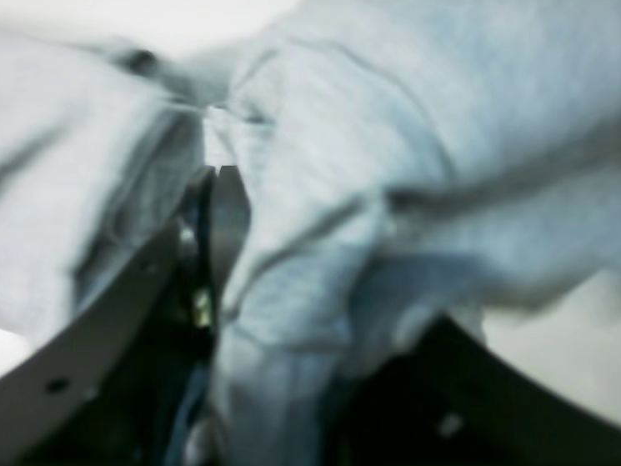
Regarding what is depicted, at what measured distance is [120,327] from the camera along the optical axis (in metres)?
0.07

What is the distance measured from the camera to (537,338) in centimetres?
17.2

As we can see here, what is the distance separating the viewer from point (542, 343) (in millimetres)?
172

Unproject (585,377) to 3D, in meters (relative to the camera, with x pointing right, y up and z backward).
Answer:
(0.098, -0.052, -0.169)

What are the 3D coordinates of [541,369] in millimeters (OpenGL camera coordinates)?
(84, -50, -172)

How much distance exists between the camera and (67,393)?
5.5cm

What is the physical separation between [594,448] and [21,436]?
62mm

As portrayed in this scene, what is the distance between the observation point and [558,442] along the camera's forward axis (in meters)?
0.05

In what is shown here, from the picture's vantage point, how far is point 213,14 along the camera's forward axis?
200 mm

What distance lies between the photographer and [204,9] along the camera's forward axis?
201 millimetres

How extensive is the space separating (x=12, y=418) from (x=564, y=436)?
0.206ft

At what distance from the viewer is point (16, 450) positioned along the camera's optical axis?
0.151 feet

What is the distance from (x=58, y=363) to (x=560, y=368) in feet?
0.55

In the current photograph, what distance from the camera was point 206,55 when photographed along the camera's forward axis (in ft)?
0.66

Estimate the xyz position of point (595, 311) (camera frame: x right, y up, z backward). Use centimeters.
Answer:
(10.2, -2.8, -16.8)
